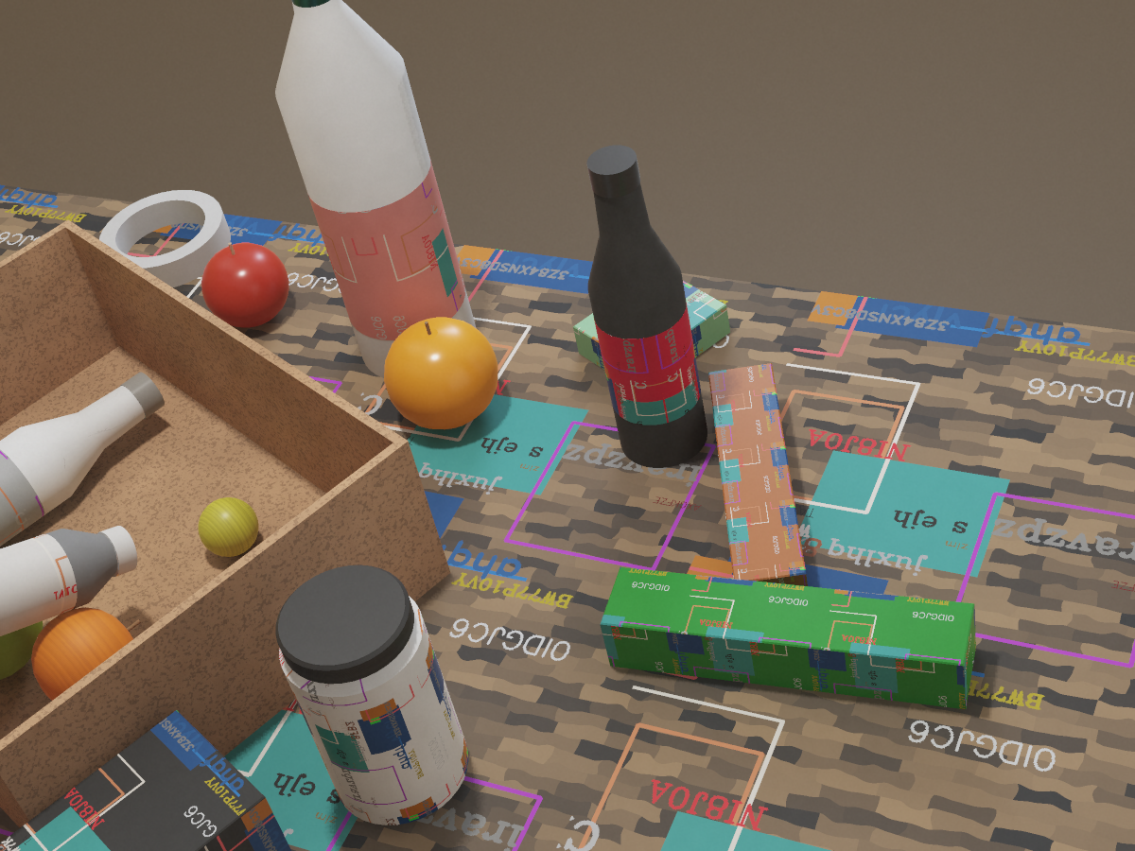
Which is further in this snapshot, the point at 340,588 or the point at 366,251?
the point at 366,251

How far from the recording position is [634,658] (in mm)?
1077

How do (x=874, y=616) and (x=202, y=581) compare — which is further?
(x=202, y=581)

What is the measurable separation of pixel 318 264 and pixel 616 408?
363 mm

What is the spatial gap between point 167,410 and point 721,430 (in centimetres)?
43.0

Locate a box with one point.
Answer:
[756, 477]

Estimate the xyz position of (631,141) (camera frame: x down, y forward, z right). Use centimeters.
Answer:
(-48.6, 307.5, 10.9)

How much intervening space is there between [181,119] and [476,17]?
0.597m

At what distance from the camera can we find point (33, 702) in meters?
1.147

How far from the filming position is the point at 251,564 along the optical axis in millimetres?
1039

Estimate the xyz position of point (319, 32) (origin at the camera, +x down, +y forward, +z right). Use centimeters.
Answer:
(-25.1, 114.7, -15.8)

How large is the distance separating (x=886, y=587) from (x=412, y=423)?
1.217ft

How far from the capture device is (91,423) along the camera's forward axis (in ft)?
4.174

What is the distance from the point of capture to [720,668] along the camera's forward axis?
1.060 m

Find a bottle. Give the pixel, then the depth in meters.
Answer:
[64, 452], 1.251 meters

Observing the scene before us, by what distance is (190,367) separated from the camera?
1.301 metres

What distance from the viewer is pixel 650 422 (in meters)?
1.178

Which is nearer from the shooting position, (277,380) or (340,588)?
(340,588)

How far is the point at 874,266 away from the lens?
2.723 meters
